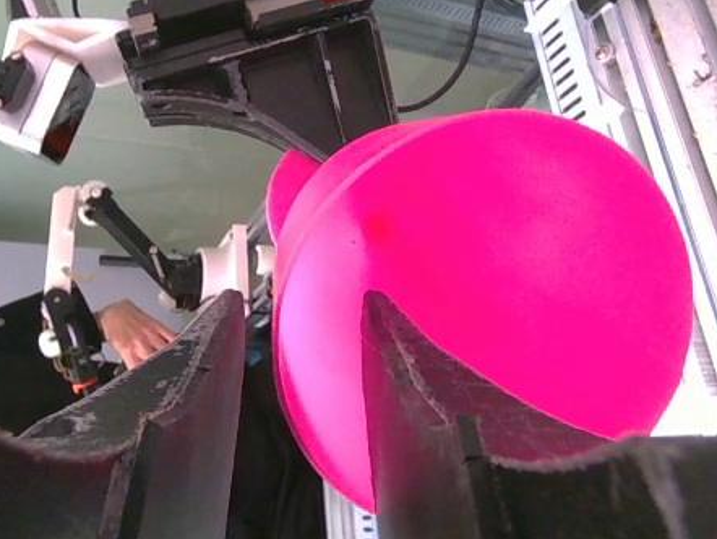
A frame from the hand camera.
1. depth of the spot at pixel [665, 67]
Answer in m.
The spot at pixel [665, 67] sits about 0.374 meters away.
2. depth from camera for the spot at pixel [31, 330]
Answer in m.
Roughly 1.043 meters.
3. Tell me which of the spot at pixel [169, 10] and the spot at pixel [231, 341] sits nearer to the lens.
Pretty sure it's the spot at pixel [231, 341].
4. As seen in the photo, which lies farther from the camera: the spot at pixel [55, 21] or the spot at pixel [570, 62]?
Looks like the spot at pixel [570, 62].
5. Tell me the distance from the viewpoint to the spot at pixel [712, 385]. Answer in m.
Around 0.339 meters.
